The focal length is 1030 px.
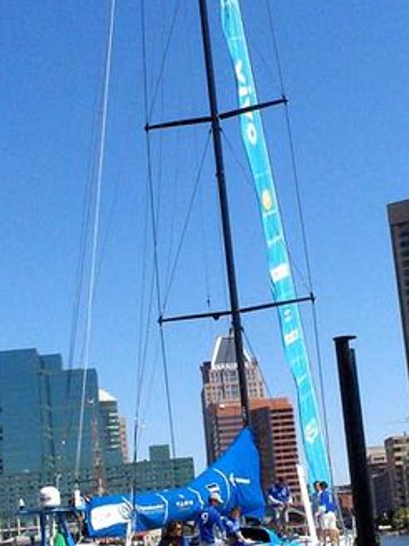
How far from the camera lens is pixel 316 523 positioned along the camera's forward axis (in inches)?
1019

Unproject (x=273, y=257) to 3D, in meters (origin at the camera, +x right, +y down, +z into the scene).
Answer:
(1.92, -0.43, 28.56)

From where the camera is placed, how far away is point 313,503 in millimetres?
25846

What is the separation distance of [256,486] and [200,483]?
1.75 metres

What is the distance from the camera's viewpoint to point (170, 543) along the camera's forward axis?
19807 millimetres

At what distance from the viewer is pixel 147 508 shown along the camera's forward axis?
1806 cm

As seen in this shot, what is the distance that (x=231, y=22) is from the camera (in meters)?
29.4

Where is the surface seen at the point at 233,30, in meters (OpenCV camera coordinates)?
(0.83, -6.81, 29.48)

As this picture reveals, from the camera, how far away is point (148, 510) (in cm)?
1805

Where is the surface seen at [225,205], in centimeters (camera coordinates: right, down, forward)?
(54, -170, 2639)

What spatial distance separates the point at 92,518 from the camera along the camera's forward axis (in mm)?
17749

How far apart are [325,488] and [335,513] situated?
3.27 ft

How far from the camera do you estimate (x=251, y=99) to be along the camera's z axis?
29.1m

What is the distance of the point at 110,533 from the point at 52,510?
1.61 meters

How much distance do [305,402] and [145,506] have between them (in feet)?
30.3

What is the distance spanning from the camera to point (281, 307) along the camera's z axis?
2739 cm
